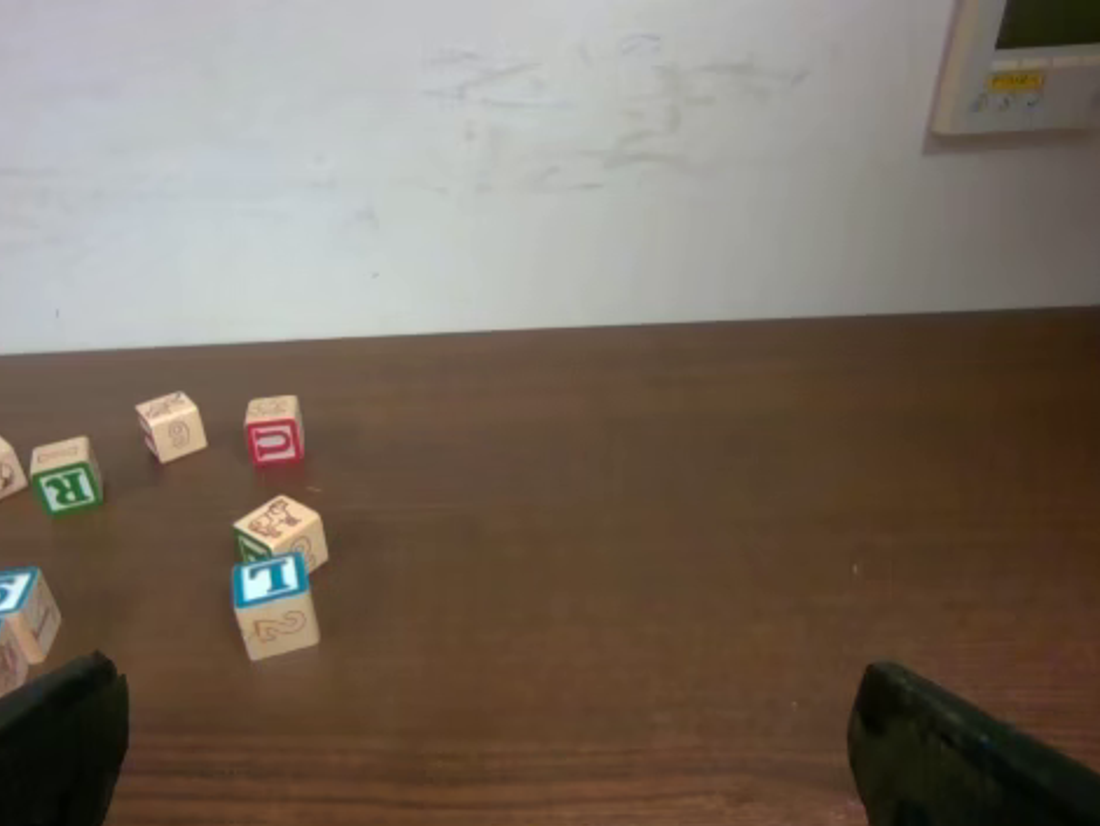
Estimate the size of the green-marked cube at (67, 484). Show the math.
True size ≈ 3.9 cm
Opposite edges: (58, 444), (73, 510)
Size in pixels = √((73 - 58)² + (510 - 444)²) = 68 px
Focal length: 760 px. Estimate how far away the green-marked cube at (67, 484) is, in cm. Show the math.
Distance = focal length · true size / size in pixels = 760 · 3.9 / 68 = 43.6 cm
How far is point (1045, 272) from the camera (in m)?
0.62
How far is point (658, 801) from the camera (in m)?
0.26
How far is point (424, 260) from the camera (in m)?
0.61
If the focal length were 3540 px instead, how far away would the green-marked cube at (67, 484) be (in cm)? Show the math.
Distance = focal length · true size / size in pixels = 3540 · 3.9 / 68 = 203.0 cm
